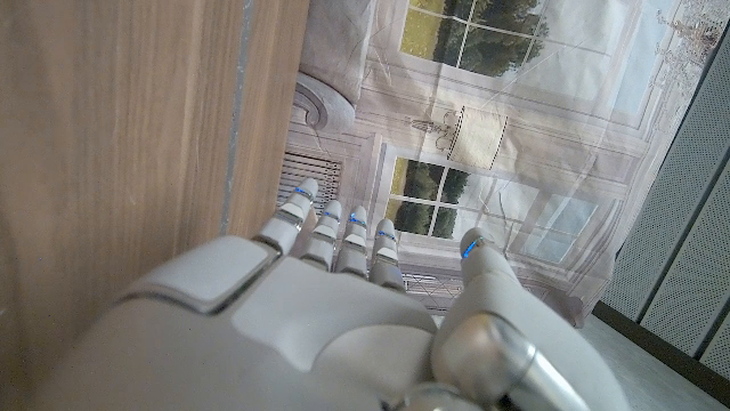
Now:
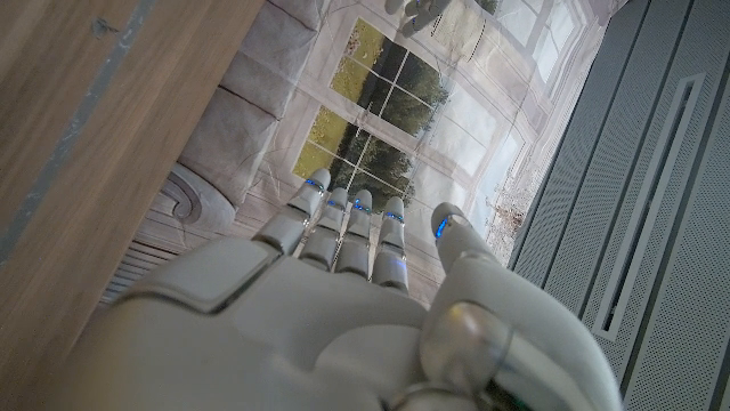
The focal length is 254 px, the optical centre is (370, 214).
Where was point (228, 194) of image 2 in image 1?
[345, 93]
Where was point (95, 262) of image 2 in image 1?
[272, 161]
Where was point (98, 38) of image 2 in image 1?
out of view
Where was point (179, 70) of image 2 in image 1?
out of view
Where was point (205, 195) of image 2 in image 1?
[327, 99]
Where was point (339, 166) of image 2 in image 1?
[448, 27]
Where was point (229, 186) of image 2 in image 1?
[345, 84]
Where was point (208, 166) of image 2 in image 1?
[323, 68]
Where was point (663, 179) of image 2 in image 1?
out of view
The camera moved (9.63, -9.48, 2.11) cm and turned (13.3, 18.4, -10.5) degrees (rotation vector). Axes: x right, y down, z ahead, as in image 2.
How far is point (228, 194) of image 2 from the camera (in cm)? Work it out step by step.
Same point in image 1: (345, 93)
Lens distortion: small, but non-square pixels can throw off triangulation
Depth by eye ≈ 51.7 cm
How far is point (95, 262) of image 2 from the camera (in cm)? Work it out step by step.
Same point in image 1: (272, 161)
Lens distortion: small
Without the rotation = (272, 161) rotated by (-13.3, -18.4, 10.5) degrees = (175, 189)
Parallax in x = 175 - 95 = 80 px
Pixels from centre = 175 - 370 = -195 px
Depth = (focal length * move right - pixels from centre * move ahead) / parallax = (254 * 9.63 - (-195) * 2.11) / 80 = (2446.02 - (-411.45)) / 80 = 2857.47 / 80 = 35.7 cm
